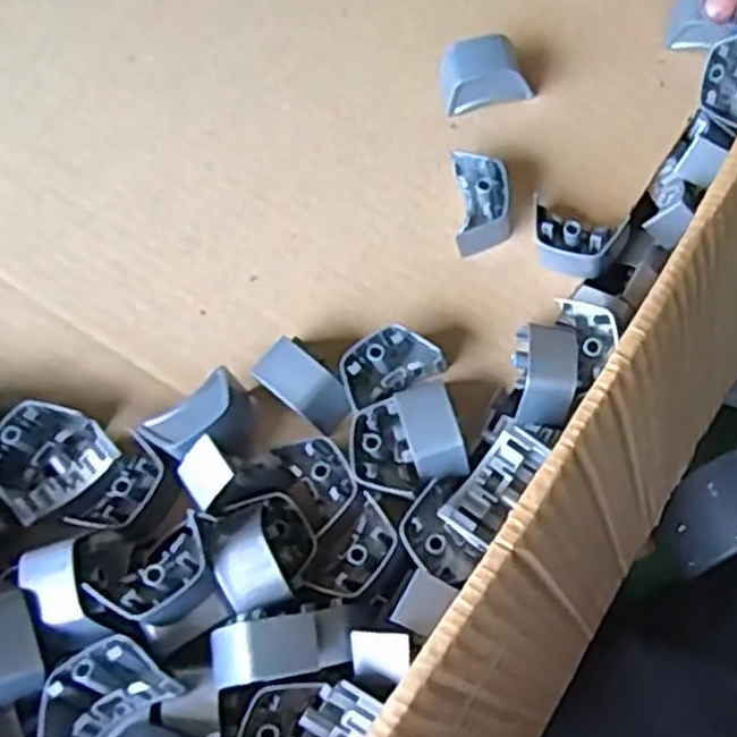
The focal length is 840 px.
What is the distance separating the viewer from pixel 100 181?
1.316 feet

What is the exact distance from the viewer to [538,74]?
1.208 ft

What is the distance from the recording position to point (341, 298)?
0.356 metres

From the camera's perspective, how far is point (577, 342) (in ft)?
0.997

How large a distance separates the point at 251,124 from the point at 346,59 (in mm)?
51

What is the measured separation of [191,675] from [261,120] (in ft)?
0.760

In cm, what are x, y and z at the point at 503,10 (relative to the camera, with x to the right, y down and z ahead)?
(6.5, -16.0, 38.5)

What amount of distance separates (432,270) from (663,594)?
22.8 cm

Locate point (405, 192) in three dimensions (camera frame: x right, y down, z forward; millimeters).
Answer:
(20, -73, 366)

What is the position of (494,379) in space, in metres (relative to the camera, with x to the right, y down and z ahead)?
(0.052, 0.005, 0.326)

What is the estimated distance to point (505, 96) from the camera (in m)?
0.362

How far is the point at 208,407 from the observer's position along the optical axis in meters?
0.329

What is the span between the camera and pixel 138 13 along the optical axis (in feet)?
1.396

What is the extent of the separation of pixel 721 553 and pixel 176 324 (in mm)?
283

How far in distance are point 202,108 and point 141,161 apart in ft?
0.115

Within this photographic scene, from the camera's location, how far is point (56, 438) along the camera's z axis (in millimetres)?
350

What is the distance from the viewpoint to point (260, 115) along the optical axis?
39.4cm
